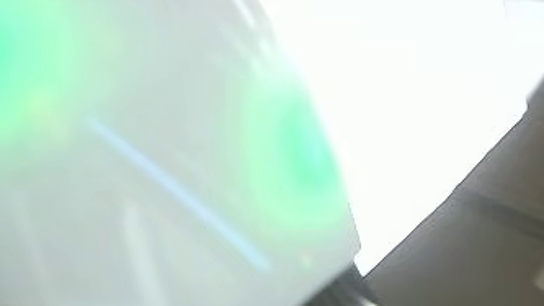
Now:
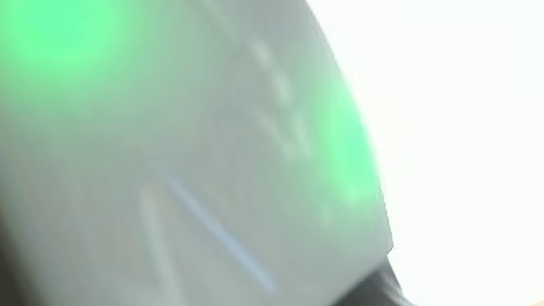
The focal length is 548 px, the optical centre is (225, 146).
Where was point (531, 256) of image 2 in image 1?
[370, 175]
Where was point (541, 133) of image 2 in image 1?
[354, 50]
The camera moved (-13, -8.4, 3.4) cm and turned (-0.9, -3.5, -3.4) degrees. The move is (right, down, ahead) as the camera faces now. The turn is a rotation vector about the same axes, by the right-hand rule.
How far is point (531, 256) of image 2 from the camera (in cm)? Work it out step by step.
Same point in image 1: (370, 175)
Lens distortion: too large to triangulate
Estimated depth ~ 57.8 cm
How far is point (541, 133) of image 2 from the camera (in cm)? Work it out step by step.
Same point in image 1: (354, 50)
Lens distortion: too large to triangulate
Estimated depth ~ 50.5 cm
